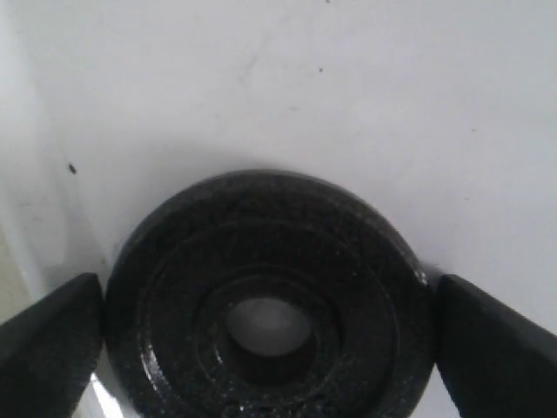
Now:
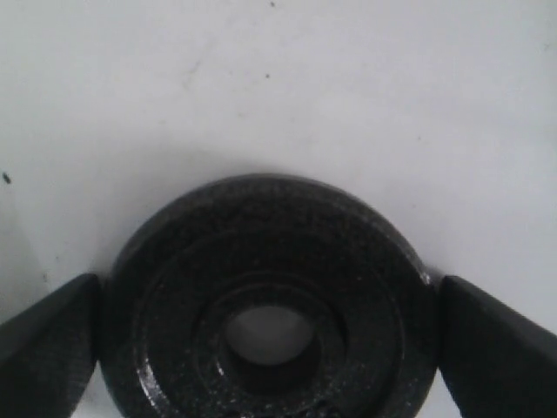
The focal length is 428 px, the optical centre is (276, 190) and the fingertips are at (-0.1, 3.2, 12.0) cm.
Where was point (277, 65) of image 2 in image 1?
[328, 62]
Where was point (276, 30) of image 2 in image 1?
[328, 30]
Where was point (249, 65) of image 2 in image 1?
[301, 63]
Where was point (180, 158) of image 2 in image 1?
[232, 153]
